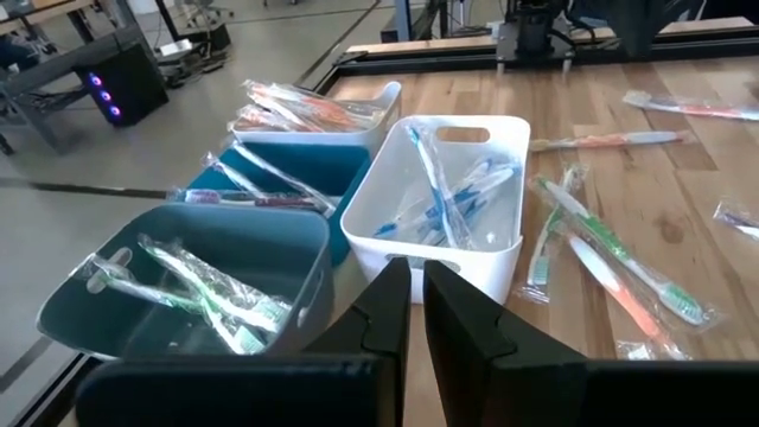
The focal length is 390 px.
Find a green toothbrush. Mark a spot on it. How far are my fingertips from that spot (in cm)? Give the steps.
Where the fingertips would meet: at (417, 283), depth ≈ 11.0 cm
Green toothbrush: at (676, 298), depth ≈ 28.3 cm
Ahead = object depth − fingertip depth = 28.3 − 11.0 = 17.3 cm
Right of the fingertips ≈ 21.0 cm
Down from the fingertips ≈ 4.2 cm
Straight-line distance = √(ahead² + right² + down²) = √(17.3² + 21.0² + 4.2²) = 27.5 cm
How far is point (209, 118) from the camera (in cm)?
295.1
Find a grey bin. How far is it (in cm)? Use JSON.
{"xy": [265, 244], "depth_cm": 35.7}
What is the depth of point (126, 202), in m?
2.22
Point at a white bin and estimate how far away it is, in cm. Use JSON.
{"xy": [483, 266], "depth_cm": 26.9}
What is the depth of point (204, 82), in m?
3.59
